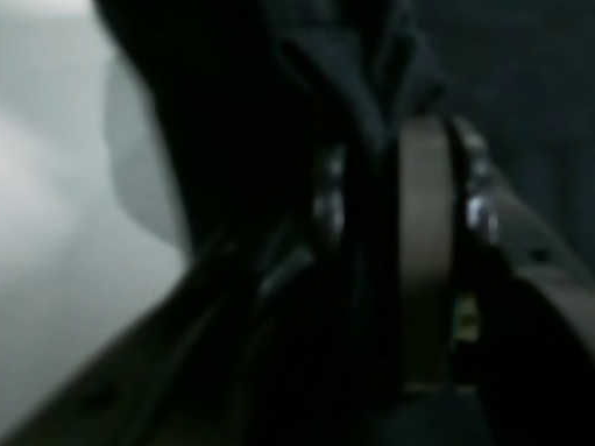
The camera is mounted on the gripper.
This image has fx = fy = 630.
Q1. Estimate how far from the lens the point at (588, 346) is. No need to be exact.
A1. about 6 cm

Q2. Does the camera see the point at (439, 193) from a shorter distance than the point at (69, 141)? (yes/no)
A2. yes

Q3. What's the as-the-crow-flies distance from the point at (55, 236) to the point at (113, 217)? No need to be exact.
A3. about 2 cm

Q4. Estimate the distance between the camera and the point at (55, 236). No need to be exact.
A4. about 22 cm

Q5. Could you estimate how far the point at (423, 259) is from the camera? No need to be exact.
A5. about 9 cm

Q6. Give me the range from the camera to the point at (64, 78). No need to be exact.
A6. about 22 cm

Q7. Work out how far the point at (439, 193) is from the point at (69, 141). No need to be exact.
A7. about 16 cm

